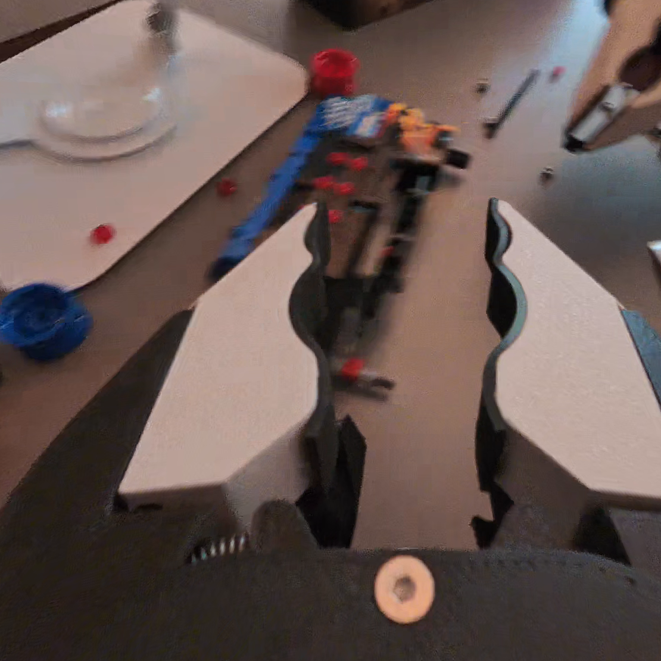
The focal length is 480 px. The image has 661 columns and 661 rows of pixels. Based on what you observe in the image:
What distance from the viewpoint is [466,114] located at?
12.62 inches

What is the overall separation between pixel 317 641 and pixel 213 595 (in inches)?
0.46

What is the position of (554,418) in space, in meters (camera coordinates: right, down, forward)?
(0.034, 0.013, 0.069)

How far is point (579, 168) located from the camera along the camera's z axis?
300 millimetres

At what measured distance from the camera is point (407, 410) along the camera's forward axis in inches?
9.24

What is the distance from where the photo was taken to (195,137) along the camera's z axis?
11.95 inches

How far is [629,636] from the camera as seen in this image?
47 mm

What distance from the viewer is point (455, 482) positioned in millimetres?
221

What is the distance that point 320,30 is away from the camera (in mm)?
358

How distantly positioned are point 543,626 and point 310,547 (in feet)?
0.088

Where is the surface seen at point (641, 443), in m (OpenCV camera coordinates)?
(0.044, 0.016, 0.065)

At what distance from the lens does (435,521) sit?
0.707ft

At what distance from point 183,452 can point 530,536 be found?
0.047 meters

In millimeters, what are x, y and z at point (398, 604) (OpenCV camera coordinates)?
(8, 29, 57)

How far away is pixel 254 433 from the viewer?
0.075 metres
